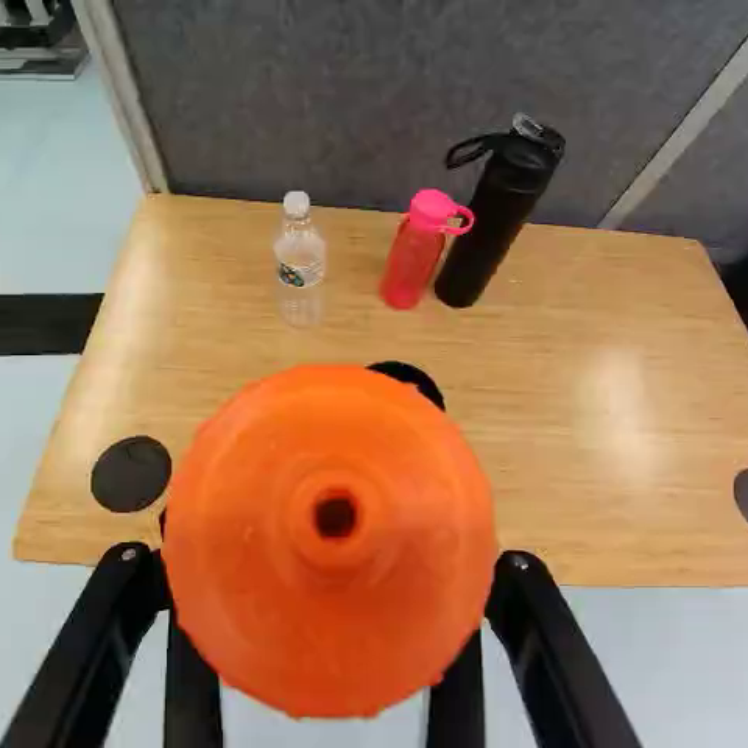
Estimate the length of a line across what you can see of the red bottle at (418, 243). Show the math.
Physical size ≈ 16.7 cm
Edge pixels: (382, 296), (451, 198)
Apparent size = √((451 − 382)² + (296 − 198)²) = 120 px
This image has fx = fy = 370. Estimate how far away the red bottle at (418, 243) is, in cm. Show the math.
Distance from the camera = focal length × physical size ÷ apparent size = 370 × 16.7 ÷ 120 = 51.5 cm
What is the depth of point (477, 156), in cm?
42.3
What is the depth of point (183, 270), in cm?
60.5
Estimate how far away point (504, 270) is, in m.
0.644
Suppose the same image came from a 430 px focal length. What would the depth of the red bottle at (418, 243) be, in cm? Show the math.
Distance from the camera = focal length × physical size ÷ apparent size = 430 × 16.7 ÷ 120 = 59.8 cm
